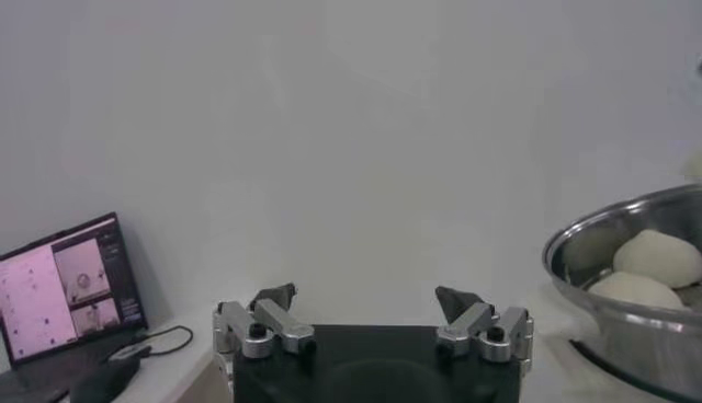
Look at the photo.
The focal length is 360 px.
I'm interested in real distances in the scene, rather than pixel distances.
the spot at pixel (155, 315)–the spot at pixel (169, 69) distance	21 inches
the spot at pixel (527, 227) vs the spot at pixel (155, 315) closest	the spot at pixel (527, 227)
camera depth of the spot at pixel (169, 69)	28 inches
the spot at pixel (324, 75) distance from the spot at pixel (194, 30)	11 inches
